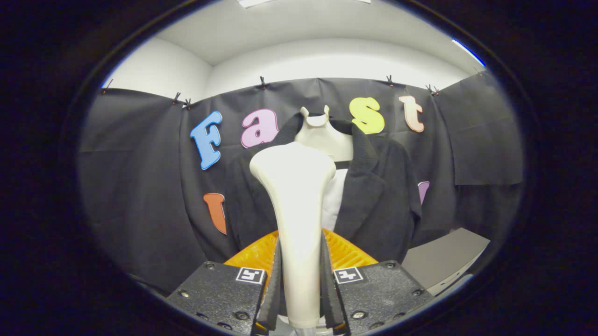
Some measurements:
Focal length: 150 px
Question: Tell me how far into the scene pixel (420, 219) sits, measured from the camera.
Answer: about 24.4 cm

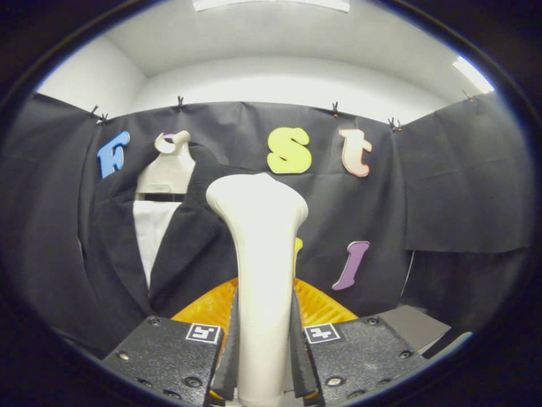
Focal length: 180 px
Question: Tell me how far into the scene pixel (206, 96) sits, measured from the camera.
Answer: about 77.8 cm

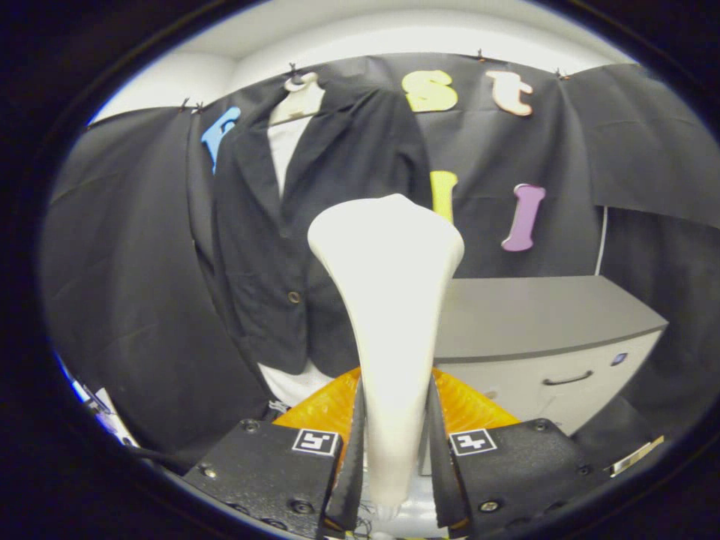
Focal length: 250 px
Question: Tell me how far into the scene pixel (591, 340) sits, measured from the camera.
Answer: about 25.2 cm

